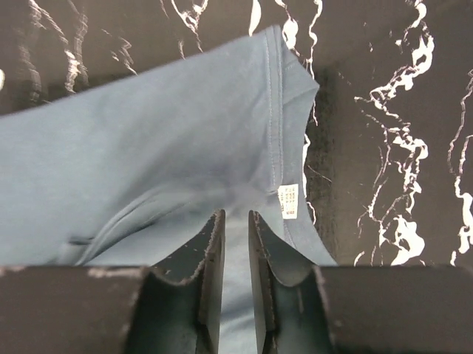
<question>Say the gripper slides left. Does it end up farther from the slate blue-grey t-shirt located at [117, 169]? Format: JSON</question>
<answer>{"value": false}</answer>
<question>From the camera's view, to reach the slate blue-grey t-shirt located at [117, 169], which way must the small white label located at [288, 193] travel horizontally? Format: JSON</question>
<answer>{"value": "left"}</answer>
